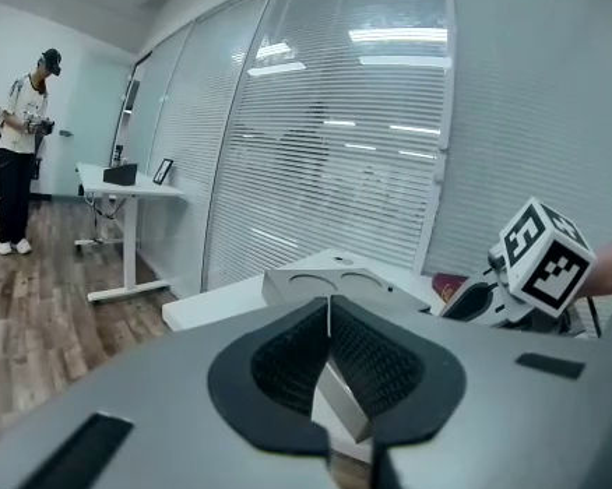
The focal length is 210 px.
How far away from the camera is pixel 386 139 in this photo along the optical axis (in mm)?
647

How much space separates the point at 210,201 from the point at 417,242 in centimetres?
106.7

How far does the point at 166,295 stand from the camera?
4.753 feet

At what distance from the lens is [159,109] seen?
1.49m

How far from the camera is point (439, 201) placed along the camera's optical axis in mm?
599

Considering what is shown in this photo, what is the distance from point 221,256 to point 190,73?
1.45m

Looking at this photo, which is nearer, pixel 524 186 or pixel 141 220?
pixel 524 186

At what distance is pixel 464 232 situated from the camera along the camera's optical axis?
0.58m

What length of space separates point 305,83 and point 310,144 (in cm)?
31.1

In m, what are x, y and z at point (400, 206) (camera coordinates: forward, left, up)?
(0.665, -0.321, 0.123)

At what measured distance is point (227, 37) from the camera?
39.57 inches

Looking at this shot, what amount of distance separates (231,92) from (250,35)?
0.41m

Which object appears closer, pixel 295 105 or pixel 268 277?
pixel 268 277

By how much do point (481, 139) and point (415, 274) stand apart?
50.8cm

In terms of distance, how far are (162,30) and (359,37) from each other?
2.97 m

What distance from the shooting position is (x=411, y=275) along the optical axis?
2.094ft

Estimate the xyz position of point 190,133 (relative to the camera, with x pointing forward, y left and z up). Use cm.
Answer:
(122.9, 81.2, 71.9)

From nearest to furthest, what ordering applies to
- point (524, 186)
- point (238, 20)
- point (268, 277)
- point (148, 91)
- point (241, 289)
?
point (268, 277) → point (241, 289) → point (524, 186) → point (238, 20) → point (148, 91)

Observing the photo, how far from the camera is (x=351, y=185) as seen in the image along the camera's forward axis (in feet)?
2.43

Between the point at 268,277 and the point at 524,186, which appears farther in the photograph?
the point at 524,186

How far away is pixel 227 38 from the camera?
1004mm

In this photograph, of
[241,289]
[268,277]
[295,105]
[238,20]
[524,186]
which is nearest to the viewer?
[268,277]

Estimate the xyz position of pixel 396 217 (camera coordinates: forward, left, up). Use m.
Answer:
(0.678, -0.308, 0.086)
